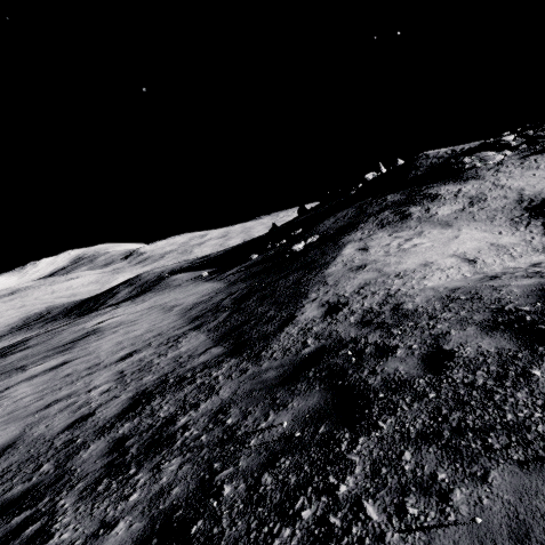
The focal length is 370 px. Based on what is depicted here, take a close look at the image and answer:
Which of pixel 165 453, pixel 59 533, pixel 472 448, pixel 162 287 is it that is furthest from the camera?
pixel 162 287

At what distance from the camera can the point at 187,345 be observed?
936 centimetres

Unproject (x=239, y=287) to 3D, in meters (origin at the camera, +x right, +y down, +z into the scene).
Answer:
(-1.41, 0.70, 16.12)

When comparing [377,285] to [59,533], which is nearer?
[59,533]

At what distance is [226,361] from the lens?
6869 mm

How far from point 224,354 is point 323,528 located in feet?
17.5

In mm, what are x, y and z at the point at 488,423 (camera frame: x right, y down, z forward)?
(1632, 1143, 2612)

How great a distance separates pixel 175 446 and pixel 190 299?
570 inches

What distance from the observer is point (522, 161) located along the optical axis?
22.0m

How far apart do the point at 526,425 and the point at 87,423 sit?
616cm

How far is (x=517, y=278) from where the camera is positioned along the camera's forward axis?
20.1 ft

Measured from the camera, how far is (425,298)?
21.2 feet

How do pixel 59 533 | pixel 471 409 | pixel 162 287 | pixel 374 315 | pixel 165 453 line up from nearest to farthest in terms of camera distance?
pixel 471 409 < pixel 59 533 < pixel 165 453 < pixel 374 315 < pixel 162 287

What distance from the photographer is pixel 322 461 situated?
2908mm

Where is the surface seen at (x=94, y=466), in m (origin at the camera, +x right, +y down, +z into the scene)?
(-2.11, 2.32, 4.38)

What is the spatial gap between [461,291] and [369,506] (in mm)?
4819

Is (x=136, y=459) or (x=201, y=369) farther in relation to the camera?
(x=201, y=369)

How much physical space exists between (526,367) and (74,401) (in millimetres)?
7807

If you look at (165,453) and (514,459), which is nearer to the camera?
(514,459)

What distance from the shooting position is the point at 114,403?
6591 millimetres

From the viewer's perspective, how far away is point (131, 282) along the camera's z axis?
7776 cm

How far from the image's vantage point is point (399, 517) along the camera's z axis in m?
2.10

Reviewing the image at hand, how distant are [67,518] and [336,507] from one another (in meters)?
2.72
